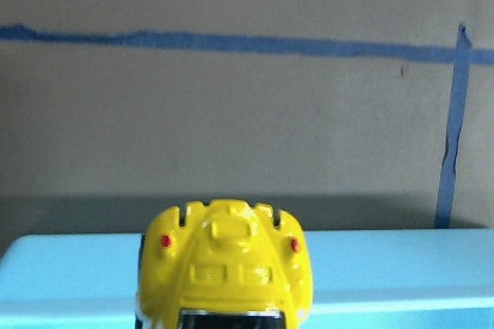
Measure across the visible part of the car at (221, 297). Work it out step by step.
Real span ≈ 4.4 cm
Edge pixels: (137, 297), (312, 297)
Span in the image = 312 − 137 = 175 px
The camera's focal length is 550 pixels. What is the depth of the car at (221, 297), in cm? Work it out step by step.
Distance from the camera = focal length × real span / span in the image = 550 × 4.4 / 175 = 13.8 cm
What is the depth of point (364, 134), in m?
0.325
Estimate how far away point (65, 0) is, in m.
0.291
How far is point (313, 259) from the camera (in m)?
0.282
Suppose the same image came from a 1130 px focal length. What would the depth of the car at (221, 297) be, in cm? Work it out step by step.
Distance from the camera = focal length × real span / span in the image = 1130 × 4.4 / 175 = 28.4 cm
